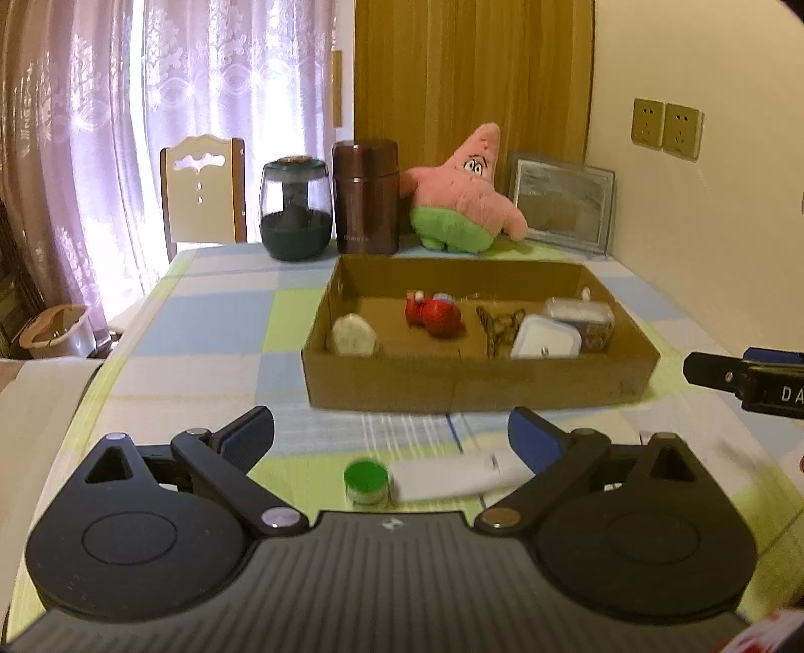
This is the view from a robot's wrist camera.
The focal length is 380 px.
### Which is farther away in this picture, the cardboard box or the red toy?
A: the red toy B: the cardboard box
A

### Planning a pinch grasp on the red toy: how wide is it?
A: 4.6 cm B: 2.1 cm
A

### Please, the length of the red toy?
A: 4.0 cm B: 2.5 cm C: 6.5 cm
C

